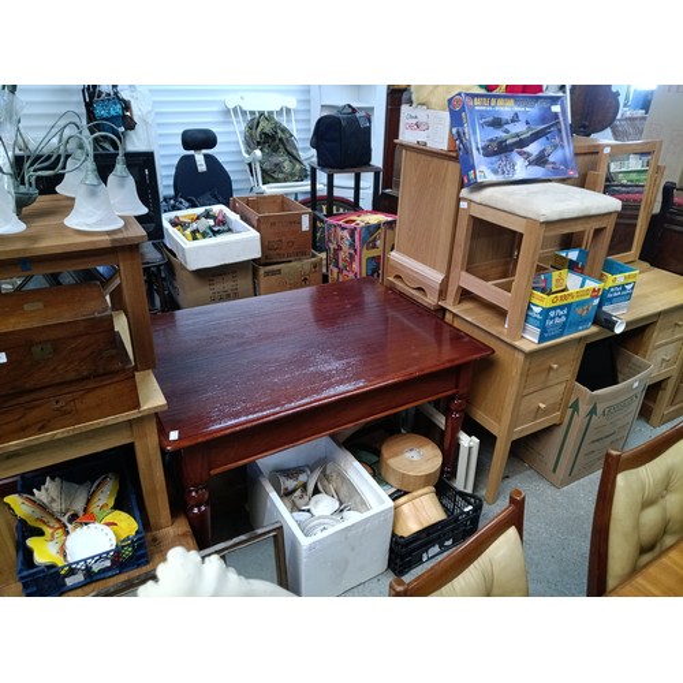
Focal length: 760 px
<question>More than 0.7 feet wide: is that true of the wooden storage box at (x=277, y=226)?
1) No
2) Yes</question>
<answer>2)</answer>
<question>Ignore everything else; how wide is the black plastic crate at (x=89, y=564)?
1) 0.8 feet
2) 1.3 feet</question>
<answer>2)</answer>
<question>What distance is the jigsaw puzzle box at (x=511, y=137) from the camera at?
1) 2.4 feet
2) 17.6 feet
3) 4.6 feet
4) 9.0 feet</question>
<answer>4)</answer>
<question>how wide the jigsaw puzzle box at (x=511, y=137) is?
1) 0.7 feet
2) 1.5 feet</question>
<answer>2)</answer>
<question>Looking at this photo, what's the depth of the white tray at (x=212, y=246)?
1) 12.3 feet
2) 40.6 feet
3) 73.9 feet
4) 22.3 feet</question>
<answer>1)</answer>
